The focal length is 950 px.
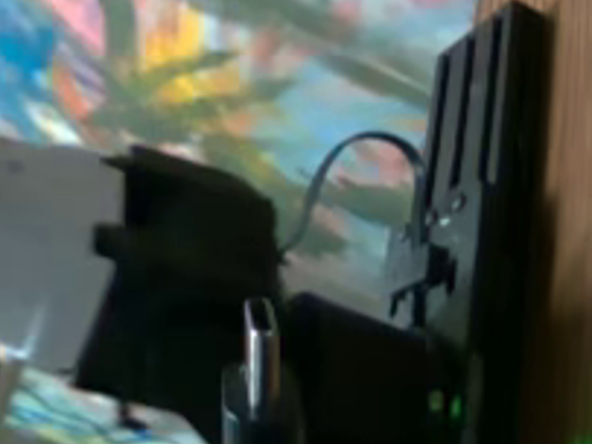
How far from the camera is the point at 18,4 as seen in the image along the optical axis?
1.12m

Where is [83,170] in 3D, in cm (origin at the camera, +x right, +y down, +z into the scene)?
(-6.9, -1.7, 30.3)

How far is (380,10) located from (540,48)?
0.58m

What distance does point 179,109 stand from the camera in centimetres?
124.1

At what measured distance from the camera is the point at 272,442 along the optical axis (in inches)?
3.37

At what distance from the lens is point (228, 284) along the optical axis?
0.30 metres

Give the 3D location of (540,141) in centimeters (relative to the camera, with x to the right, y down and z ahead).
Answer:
(10.5, -3.5, 41.6)

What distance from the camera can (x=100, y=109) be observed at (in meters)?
1.28

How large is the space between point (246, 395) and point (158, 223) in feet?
0.71

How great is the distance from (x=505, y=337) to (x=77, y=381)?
16.6 cm

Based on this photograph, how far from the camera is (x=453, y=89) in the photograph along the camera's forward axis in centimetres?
46.4

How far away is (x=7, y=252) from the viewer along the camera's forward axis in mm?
277

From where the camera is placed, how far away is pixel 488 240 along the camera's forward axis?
0.38 meters

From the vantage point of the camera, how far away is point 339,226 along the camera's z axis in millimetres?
1311

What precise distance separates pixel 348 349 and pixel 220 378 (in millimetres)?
59

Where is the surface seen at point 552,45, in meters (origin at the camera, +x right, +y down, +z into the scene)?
(0.115, -0.080, 0.434)

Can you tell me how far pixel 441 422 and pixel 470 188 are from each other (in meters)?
0.10

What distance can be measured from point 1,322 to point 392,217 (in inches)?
40.28
